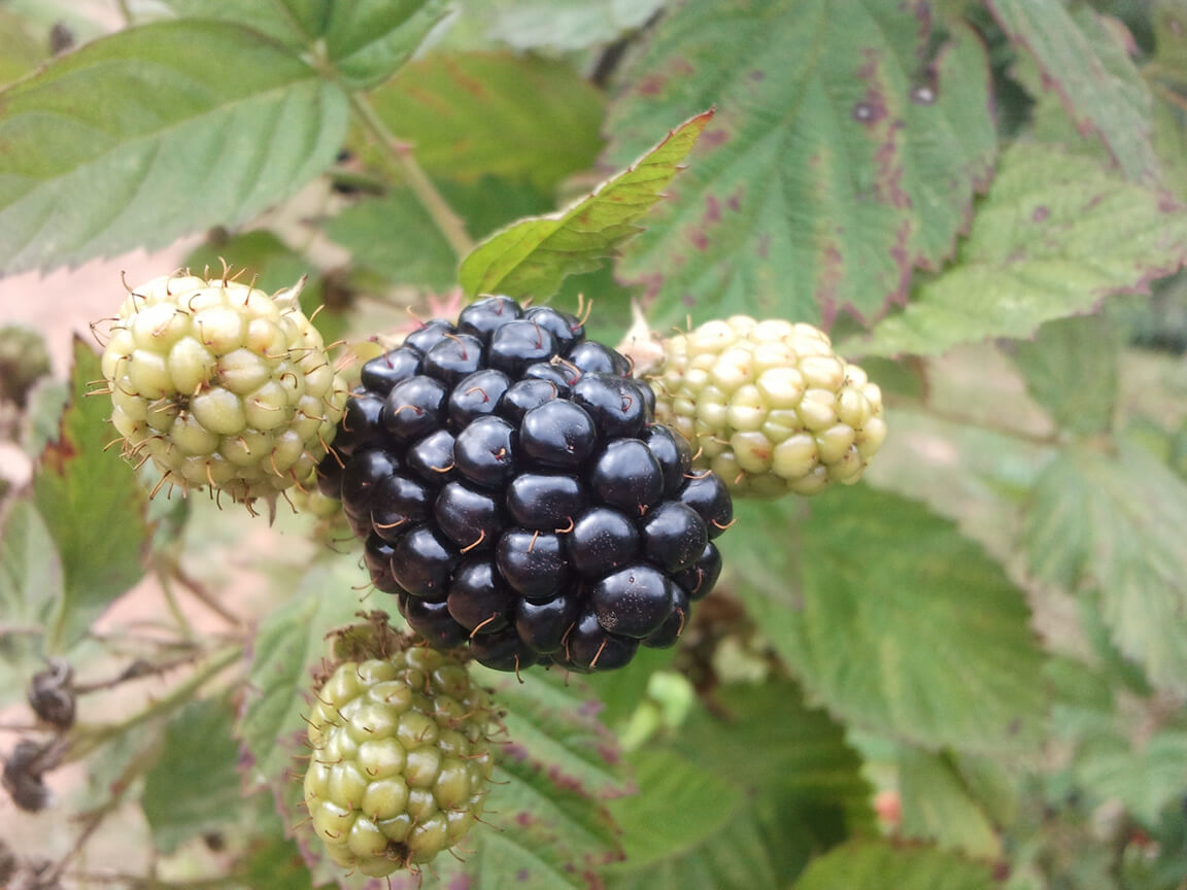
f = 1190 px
### How far is the ripe black blackberry at (526,492) from where the picture was taken in inches?
2.5in

### How big is the depth gap between pixel (126,492) and pixel (501,647) in inches?
1.0in

### Distance of the unripe green blackberry at (221,385) from camera < 4.9in? Answer yes or no.
yes

### Please report the distance between the lens and pixel (458,482). Measure in inches.
2.6in

### Tell me how far it is between the unripe green blackberry at (221,385) and pixel (126,492). Measure in inches.
1.4in

### Could you estimate how far pixel (478,341) is from the camera in inches?
2.7in

### In the actual world, pixel (458,482) is how far from pixel (478,341) in inches?
0.4in

